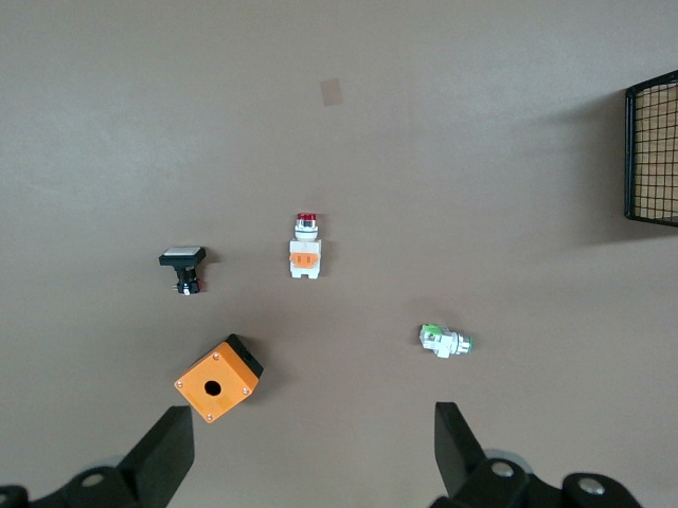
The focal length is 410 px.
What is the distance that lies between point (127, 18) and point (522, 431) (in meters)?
0.754

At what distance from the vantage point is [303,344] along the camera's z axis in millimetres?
572

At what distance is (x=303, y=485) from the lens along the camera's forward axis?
2.036 ft

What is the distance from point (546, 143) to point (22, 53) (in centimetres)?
65.9

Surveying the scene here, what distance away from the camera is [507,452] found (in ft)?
1.939

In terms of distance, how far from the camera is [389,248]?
0.538 meters

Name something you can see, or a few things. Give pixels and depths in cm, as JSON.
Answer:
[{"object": "table", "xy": [313, 466], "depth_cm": 61.2}]

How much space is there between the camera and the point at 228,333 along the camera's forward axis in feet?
1.886

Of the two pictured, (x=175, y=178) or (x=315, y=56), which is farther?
(x=175, y=178)

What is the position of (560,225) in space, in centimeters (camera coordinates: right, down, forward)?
(27.9, -4.2, 52.1)

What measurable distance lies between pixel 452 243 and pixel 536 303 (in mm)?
139

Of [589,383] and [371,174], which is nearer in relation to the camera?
[371,174]

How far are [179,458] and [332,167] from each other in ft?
1.397

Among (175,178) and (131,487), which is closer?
(131,487)

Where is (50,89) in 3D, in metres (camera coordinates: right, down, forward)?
(-0.371, -0.215, 0.517)

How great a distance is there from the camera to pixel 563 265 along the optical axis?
53.1cm

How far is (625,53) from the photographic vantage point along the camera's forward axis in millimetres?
478

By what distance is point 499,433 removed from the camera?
0.586 m
